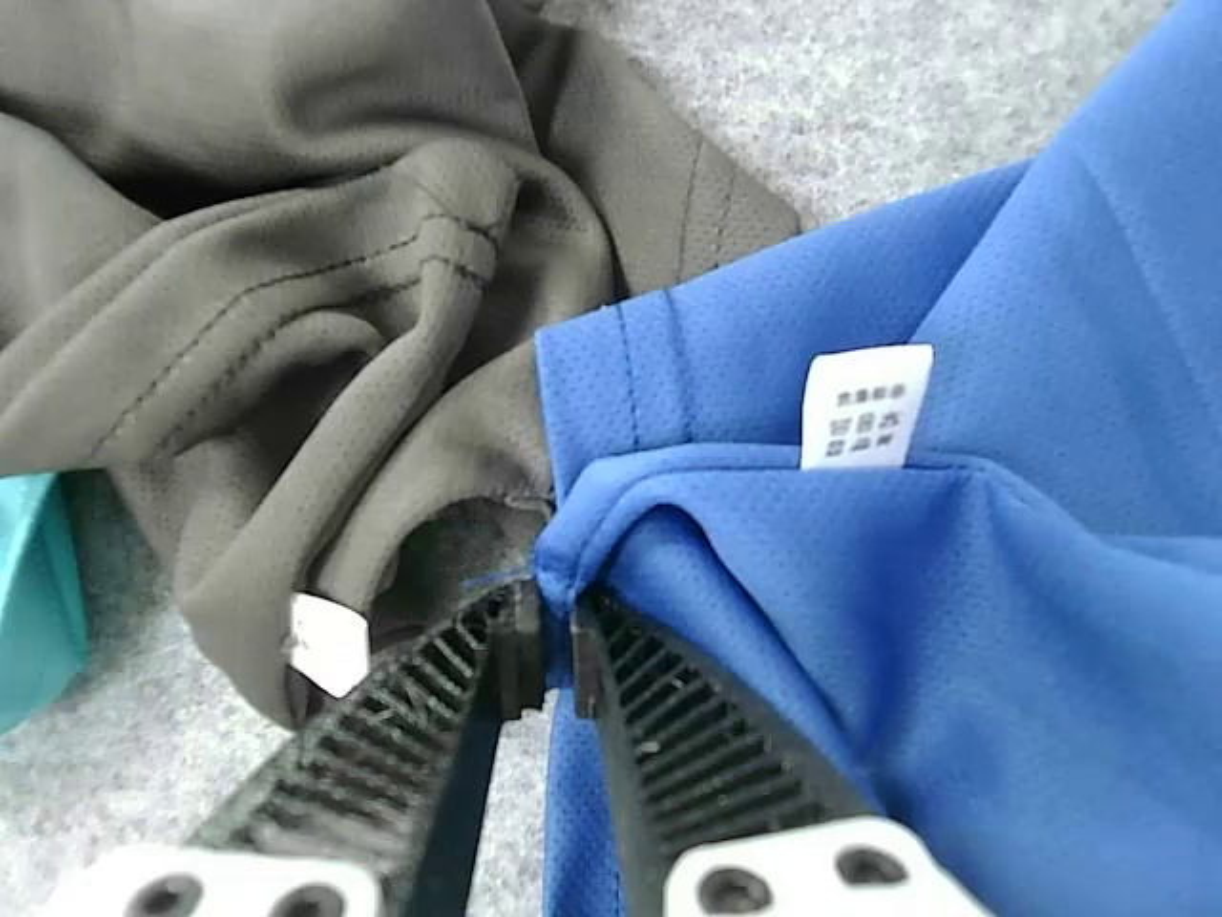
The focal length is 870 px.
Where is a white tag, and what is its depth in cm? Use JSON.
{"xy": [867, 404], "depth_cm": 9.5}
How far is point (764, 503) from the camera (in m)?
0.102
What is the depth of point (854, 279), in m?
0.116
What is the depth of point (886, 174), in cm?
13.4
